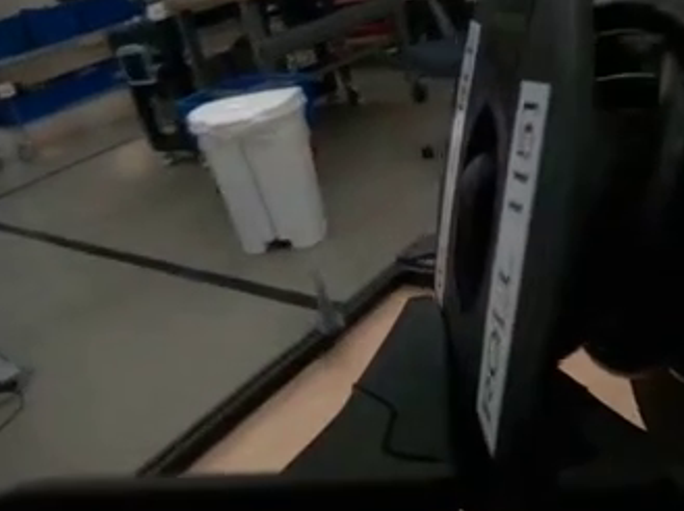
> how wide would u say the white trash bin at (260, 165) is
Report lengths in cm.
40cm
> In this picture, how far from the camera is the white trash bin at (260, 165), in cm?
260cm
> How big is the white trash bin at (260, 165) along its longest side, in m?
0.62m
